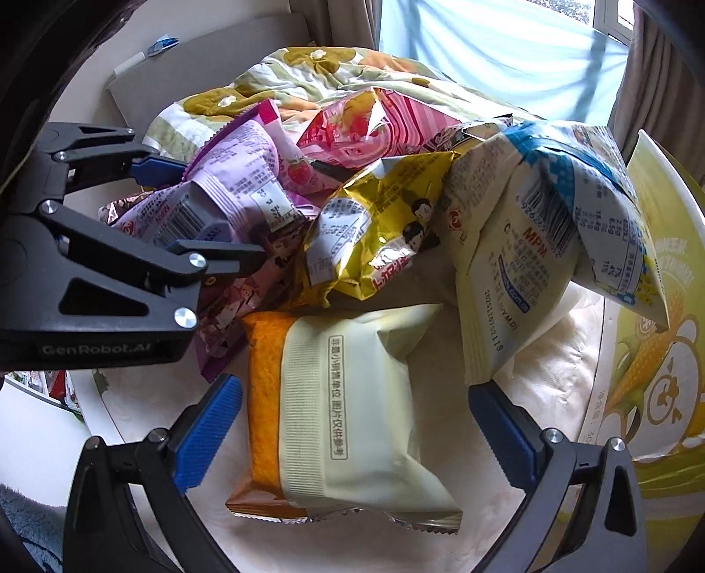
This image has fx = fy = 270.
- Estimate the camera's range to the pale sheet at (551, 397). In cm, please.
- 10.5 centimetres
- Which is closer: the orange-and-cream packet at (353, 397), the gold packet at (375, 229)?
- the orange-and-cream packet
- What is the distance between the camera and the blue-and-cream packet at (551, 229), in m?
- 0.064 metres
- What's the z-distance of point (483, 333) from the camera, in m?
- 0.096 metres
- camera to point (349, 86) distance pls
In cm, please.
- 72.1 centimetres
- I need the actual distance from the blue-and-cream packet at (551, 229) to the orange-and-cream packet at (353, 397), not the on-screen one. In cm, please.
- 8.6 centimetres
